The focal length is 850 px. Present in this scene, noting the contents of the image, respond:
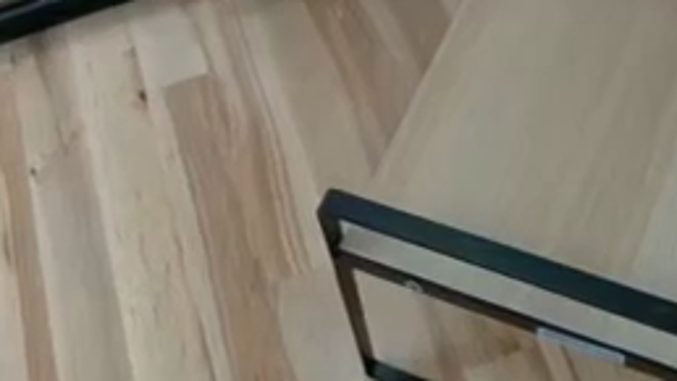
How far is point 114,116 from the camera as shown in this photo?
590 mm

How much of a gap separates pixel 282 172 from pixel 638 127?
252 mm

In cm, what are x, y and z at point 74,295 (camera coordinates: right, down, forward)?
(-16.3, 6.5, 52.0)

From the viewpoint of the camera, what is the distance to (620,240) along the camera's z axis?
328 millimetres

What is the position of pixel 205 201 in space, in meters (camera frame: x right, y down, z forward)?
(-0.085, 0.008, 0.544)

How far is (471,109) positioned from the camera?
36.8cm

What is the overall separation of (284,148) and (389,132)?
0.068 m

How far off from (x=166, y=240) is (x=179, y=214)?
0.020 m

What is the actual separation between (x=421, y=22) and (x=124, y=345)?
29.2 centimetres

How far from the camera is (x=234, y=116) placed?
57.6cm

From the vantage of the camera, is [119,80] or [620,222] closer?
[620,222]

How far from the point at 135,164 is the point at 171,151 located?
2.6cm

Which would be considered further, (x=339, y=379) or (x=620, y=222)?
(x=339, y=379)

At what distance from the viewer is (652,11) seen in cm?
38.3

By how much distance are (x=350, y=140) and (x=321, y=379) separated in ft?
0.529

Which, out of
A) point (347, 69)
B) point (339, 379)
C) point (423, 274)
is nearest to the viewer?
point (423, 274)

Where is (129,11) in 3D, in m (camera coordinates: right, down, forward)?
(-0.153, -0.129, 0.641)

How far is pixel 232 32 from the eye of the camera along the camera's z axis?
616 millimetres

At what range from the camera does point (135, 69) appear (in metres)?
0.611

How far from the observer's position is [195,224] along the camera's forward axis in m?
0.536

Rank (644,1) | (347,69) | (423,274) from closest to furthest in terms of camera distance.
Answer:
(423,274), (644,1), (347,69)

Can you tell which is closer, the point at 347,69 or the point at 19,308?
the point at 19,308

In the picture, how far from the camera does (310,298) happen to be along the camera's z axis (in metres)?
0.498
